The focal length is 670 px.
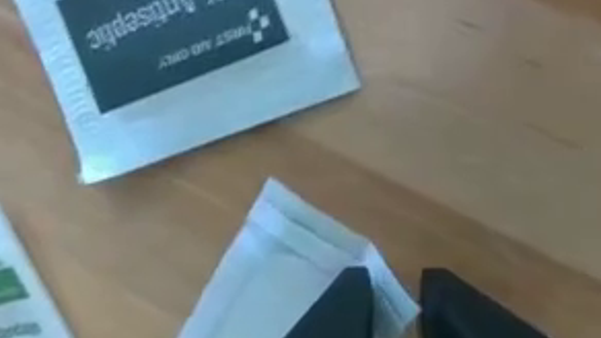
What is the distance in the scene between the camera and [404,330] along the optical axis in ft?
0.364

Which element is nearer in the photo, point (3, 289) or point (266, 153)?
point (266, 153)

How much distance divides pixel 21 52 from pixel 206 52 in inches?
1.45

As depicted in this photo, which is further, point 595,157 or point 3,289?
point 3,289

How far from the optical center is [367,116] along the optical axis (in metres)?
0.103

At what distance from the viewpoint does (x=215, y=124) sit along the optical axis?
112 millimetres

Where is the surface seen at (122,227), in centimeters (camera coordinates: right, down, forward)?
(-3.2, 1.1, 12.5)

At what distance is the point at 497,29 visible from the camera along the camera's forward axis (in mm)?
94

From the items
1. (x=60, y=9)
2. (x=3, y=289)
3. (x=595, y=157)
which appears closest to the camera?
(x=595, y=157)

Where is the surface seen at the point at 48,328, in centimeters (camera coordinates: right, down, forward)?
(-5.0, 3.2, 13.6)

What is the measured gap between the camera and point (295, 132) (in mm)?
108

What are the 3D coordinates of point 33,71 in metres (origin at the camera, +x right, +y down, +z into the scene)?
(-0.047, -0.017, 0.122)

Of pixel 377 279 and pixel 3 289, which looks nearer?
pixel 377 279

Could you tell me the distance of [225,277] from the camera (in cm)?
12.0

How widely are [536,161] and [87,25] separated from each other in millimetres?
75

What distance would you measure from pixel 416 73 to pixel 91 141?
58 mm

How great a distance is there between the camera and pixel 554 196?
0.097 metres

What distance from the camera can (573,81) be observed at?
9.2 cm

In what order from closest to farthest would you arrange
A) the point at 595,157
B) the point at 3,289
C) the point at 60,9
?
the point at 595,157, the point at 60,9, the point at 3,289

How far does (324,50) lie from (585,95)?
3.8 centimetres

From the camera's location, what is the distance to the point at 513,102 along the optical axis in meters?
0.095
